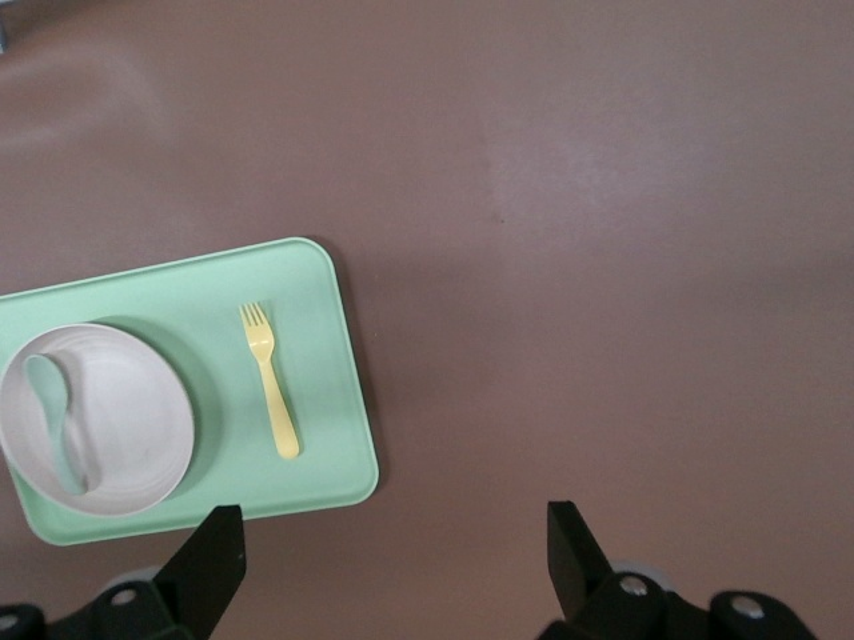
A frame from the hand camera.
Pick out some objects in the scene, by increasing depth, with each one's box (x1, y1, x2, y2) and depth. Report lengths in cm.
1. yellow fork: [240, 303, 300, 459]; 49.3 cm
2. green tray: [0, 239, 379, 545]; 49.6 cm
3. light green spoon: [24, 355, 87, 495]; 50.6 cm
4. white plate: [0, 324, 193, 516]; 52.1 cm

